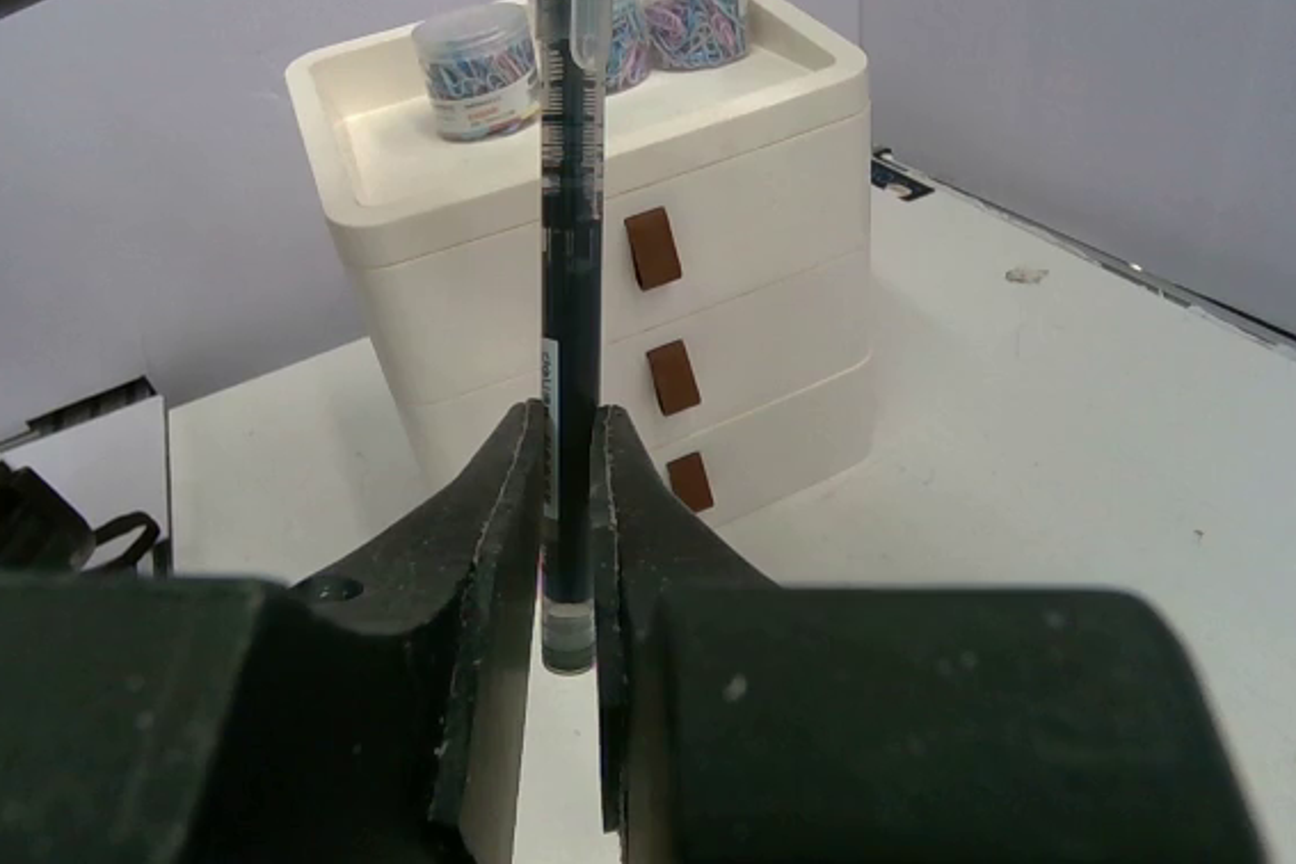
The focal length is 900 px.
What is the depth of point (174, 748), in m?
0.033
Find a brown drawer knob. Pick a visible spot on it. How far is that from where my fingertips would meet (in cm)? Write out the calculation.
Where the fingertips would meet: at (570, 428), depth: about 14.9 cm
Brown drawer knob: at (650, 236), depth: about 41.9 cm
Forward = object depth - fingertip depth = 41.9 - 14.9 = 27.0 cm
Right of the fingertips: about 2.6 cm
Down from the fingertips: about -5.9 cm
Total distance = sqrt(forward^2 + right^2 + down^2) = sqrt(27.0^2 + 2.6^2 + (-5.9)^2) = 27.8 cm
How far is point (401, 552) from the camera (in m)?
0.086
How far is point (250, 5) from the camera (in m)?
0.664
